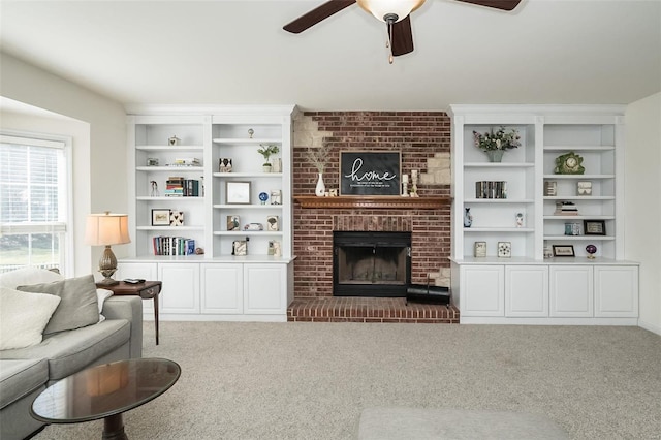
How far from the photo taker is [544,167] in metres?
5.05

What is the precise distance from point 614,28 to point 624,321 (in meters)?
3.42

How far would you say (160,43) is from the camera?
118 inches

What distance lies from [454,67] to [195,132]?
3.43 metres

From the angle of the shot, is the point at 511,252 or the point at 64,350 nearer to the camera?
the point at 64,350

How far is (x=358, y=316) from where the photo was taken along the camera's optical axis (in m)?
4.61

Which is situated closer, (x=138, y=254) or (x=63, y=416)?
(x=63, y=416)

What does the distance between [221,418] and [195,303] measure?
2399mm

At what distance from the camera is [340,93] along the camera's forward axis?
4.30 metres

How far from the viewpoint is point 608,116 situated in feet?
15.5

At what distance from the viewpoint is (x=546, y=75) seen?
12.0 ft

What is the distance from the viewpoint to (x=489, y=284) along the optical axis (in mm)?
4574

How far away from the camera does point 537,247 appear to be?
476cm

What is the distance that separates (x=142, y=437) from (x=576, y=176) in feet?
16.7

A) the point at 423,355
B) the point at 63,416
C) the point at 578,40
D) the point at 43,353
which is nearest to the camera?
the point at 63,416

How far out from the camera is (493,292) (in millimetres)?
4566

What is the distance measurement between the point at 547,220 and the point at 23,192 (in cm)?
603

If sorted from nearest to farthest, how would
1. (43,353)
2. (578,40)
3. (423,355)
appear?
1. (43,353)
2. (578,40)
3. (423,355)

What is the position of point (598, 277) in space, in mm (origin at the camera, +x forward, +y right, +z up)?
(4523, 3115, -666)

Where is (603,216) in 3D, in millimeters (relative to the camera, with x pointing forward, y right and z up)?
(4812, 3378, 45)

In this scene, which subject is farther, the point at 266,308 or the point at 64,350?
the point at 266,308

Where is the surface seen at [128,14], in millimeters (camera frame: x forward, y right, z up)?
(2576, -1337, 1357)

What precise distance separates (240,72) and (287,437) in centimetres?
304
